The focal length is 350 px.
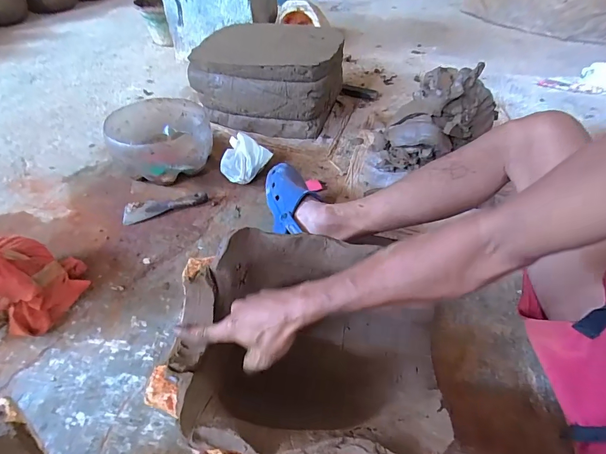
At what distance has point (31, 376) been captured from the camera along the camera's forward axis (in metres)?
0.528

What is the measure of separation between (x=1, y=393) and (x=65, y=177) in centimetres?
54.4

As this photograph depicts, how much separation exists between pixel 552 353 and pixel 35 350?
0.764 m

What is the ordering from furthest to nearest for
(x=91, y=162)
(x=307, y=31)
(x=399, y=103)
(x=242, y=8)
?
(x=242, y=8) → (x=399, y=103) → (x=307, y=31) → (x=91, y=162)

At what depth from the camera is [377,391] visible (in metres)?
0.466

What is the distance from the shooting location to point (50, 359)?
548 mm

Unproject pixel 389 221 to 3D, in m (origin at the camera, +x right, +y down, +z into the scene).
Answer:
(0.151, -0.010, 0.605)

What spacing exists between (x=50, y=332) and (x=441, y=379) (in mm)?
637

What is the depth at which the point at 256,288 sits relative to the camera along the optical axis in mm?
519

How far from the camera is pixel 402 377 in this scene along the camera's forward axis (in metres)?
0.474

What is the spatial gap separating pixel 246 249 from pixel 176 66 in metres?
1.258

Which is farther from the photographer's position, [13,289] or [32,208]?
[32,208]

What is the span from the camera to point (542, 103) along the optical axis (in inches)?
46.01

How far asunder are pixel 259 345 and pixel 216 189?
1.728 feet

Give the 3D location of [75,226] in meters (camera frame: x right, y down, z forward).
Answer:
(-0.485, -0.001, 0.740)

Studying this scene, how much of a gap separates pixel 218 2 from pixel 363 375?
1381mm

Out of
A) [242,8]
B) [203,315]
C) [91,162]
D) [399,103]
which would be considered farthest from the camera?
[242,8]

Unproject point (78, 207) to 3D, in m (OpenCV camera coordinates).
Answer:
(-0.514, -0.044, 0.793)

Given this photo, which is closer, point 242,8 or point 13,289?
point 13,289

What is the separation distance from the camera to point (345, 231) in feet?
2.020

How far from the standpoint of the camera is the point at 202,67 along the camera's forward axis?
0.937 m

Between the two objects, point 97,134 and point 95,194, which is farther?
point 97,134

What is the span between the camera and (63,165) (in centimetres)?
90.7
